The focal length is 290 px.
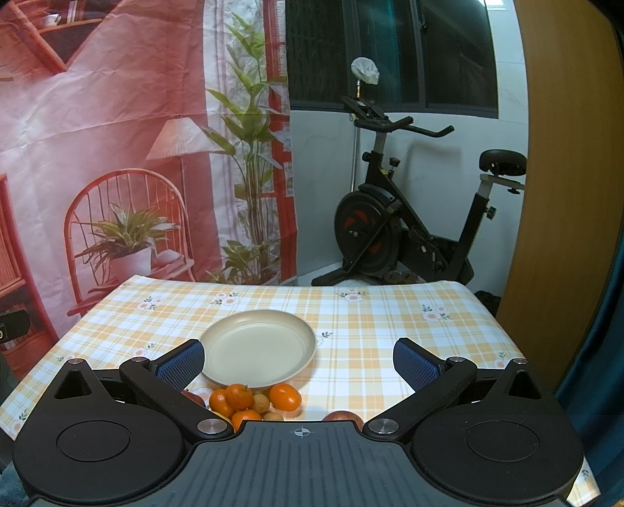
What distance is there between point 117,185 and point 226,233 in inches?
17.41

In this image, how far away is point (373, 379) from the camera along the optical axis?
0.40 meters

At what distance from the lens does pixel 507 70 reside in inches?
31.93

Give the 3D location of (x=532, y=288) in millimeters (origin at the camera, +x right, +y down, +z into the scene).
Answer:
(661, 45, 628)

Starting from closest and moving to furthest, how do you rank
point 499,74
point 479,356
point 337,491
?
point 337,491 → point 479,356 → point 499,74

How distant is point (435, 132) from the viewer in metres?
1.26

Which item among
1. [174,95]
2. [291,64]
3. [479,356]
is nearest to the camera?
[479,356]

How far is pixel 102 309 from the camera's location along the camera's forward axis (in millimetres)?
596

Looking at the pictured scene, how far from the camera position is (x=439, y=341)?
45.6cm

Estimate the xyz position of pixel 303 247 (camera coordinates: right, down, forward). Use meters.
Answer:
(0.030, -0.152, 1.769)

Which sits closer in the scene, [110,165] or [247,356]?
[247,356]

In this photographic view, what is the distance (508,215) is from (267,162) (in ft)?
3.65

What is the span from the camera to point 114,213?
27.41 inches

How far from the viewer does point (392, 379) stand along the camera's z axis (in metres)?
0.39

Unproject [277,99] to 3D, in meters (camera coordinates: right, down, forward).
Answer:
(-0.083, -0.676, 0.995)

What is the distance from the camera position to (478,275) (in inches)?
51.31

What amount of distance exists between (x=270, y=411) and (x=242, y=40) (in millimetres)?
1121

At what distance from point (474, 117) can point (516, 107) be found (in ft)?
0.77

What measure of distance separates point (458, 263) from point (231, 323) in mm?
1022

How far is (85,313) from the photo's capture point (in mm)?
694

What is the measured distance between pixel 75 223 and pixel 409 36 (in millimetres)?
1983

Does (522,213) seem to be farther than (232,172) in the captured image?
No

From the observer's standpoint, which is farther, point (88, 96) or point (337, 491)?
point (88, 96)
